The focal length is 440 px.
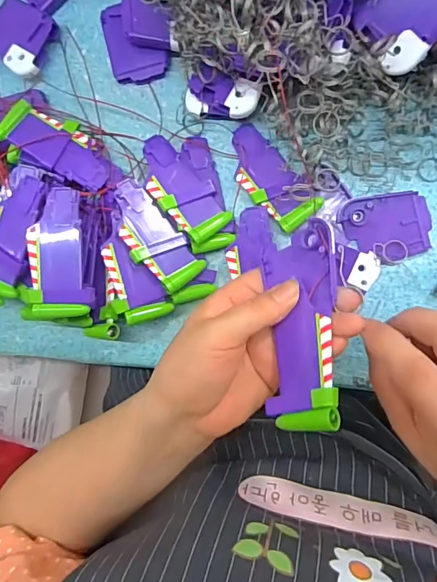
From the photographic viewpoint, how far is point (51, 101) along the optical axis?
0.369 m

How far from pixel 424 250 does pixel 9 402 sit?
93.3 cm

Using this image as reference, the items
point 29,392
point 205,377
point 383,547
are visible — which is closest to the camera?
point 205,377

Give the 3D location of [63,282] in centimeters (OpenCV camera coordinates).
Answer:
(-10.9, -0.6, 31.0)

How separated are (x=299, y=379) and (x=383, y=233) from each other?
14.5 centimetres

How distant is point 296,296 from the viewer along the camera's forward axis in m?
0.266

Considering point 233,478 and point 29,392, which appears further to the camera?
point 29,392

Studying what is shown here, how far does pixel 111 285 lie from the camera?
337 millimetres

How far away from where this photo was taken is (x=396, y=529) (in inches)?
11.77

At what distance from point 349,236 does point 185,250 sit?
0.128 m

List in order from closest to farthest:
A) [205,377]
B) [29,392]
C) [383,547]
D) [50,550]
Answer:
[205,377] → [383,547] → [50,550] → [29,392]

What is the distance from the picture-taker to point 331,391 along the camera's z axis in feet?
0.786

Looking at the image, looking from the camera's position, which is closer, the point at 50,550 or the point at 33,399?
the point at 50,550

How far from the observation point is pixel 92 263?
344 mm

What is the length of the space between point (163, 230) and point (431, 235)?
20.3 cm

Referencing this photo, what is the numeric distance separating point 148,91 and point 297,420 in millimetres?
280

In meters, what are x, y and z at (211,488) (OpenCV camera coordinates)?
(-0.005, 0.144, 0.320)

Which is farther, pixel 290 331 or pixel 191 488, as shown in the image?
pixel 191 488

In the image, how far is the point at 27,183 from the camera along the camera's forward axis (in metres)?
0.324

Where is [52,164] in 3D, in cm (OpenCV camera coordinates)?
(-12.8, -9.8, 34.0)

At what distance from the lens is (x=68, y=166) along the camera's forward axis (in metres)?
0.343

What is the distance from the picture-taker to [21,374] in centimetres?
96.0

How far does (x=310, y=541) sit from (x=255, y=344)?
0.410 ft
